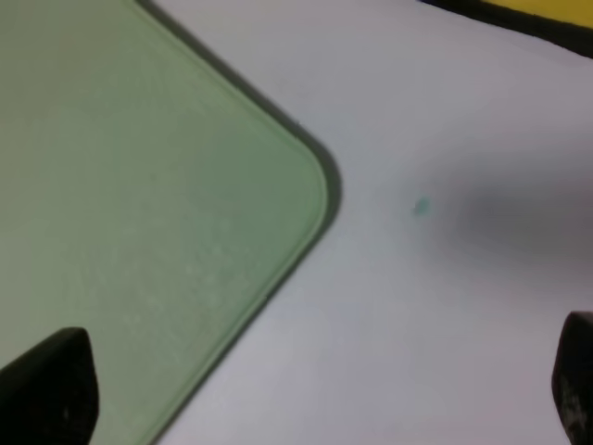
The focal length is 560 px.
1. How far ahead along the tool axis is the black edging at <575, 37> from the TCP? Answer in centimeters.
19.2 cm from the fingertips.
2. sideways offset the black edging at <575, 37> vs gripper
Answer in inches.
5.3 in right, more or less.
